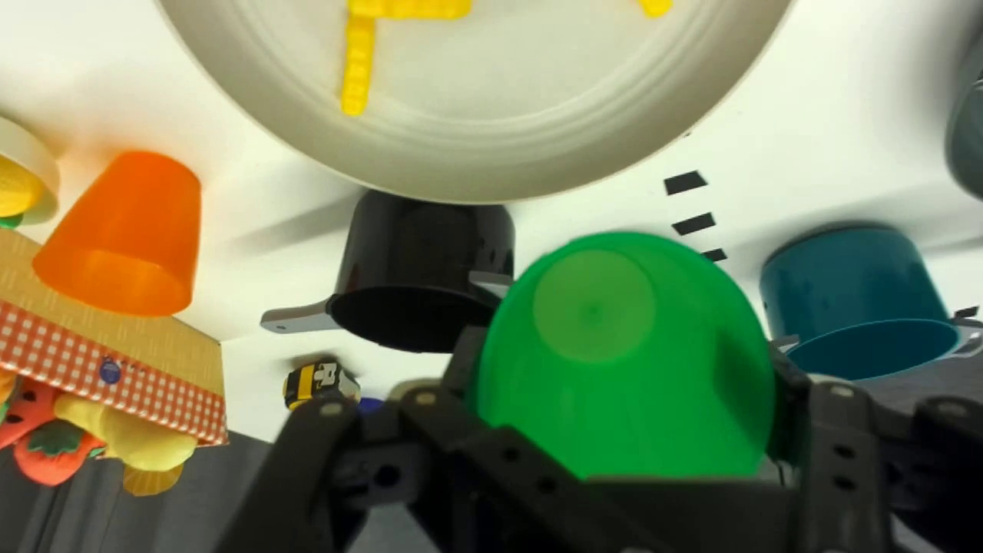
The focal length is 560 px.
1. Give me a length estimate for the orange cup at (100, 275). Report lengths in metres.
about 0.096 metres
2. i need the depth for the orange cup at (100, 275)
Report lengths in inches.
about 13.3 inches
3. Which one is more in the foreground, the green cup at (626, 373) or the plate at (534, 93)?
the green cup
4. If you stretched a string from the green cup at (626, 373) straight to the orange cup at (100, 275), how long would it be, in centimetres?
about 32.7 centimetres
